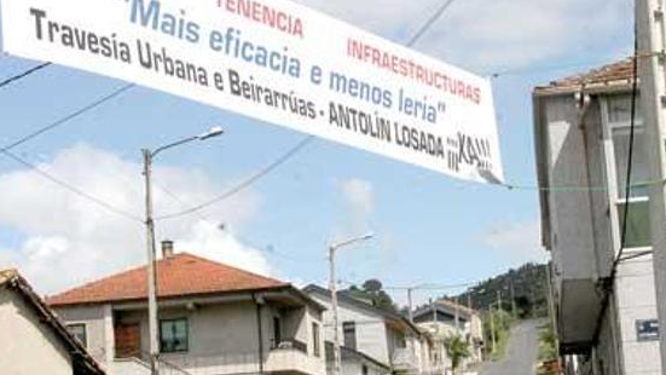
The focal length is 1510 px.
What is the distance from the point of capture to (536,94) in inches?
1033

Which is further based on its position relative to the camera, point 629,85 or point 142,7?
point 629,85

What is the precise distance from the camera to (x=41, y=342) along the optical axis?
33.2 m

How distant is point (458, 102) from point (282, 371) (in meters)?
43.3

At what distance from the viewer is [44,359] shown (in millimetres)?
33257

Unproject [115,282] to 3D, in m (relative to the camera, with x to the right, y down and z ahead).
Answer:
(-8.61, 3.75, 59.36)

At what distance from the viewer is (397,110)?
12.6 meters

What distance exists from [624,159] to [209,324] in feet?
109

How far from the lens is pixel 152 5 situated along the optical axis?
417 inches

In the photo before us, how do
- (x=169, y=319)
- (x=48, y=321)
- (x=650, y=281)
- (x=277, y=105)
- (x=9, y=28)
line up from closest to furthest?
(x=9, y=28) → (x=277, y=105) → (x=650, y=281) → (x=48, y=321) → (x=169, y=319)

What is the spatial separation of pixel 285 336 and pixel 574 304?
2946 cm

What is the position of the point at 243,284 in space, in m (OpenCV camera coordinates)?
(-3.31, 3.60, 55.68)

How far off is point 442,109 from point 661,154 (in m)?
1.89

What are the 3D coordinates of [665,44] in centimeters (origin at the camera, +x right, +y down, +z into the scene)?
(288, -124, 1318)

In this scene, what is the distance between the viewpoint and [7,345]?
31.7 metres

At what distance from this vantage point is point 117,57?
408 inches

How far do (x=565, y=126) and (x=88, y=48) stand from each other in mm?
17120

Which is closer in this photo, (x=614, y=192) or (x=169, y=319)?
(x=614, y=192)

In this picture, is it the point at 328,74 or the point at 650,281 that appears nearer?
the point at 328,74

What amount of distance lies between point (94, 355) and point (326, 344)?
1961 centimetres

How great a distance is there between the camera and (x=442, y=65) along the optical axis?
13.1 metres

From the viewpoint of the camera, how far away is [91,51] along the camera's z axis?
1018cm

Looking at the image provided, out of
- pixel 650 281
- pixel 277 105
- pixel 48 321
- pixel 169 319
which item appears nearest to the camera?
pixel 277 105
